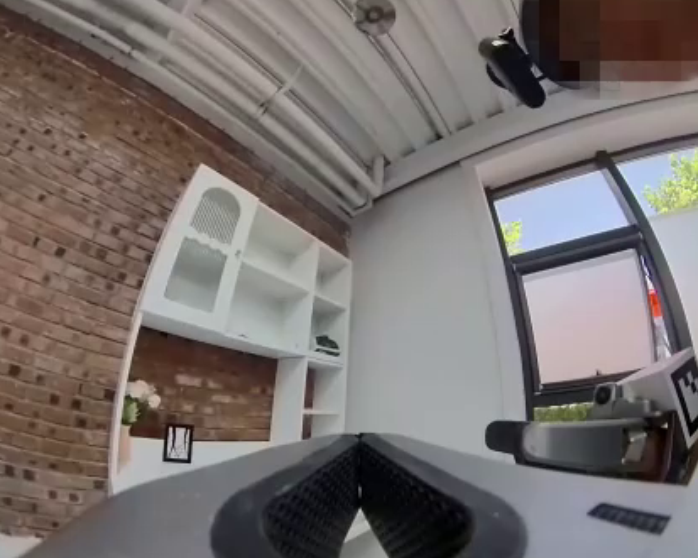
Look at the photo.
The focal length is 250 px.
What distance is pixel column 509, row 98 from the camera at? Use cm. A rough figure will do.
around 159 cm
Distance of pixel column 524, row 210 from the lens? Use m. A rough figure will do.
around 1.78 m
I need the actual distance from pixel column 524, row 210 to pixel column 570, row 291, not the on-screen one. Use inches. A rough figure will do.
around 30 in
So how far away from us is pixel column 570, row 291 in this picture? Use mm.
around 1384 mm
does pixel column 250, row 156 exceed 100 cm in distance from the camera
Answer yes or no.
yes
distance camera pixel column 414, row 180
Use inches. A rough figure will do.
around 87 in
